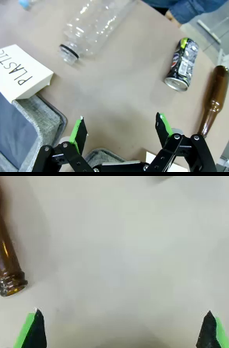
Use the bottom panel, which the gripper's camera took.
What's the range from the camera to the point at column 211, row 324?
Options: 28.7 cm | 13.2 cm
13.2 cm
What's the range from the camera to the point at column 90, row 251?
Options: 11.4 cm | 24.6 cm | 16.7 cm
24.6 cm
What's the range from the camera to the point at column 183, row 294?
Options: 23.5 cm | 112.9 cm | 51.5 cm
23.5 cm
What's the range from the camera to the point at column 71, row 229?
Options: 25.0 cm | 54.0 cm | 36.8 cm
25.0 cm
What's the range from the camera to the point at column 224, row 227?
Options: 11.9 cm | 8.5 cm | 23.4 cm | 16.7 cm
23.4 cm
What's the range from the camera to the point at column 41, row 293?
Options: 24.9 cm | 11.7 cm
24.9 cm
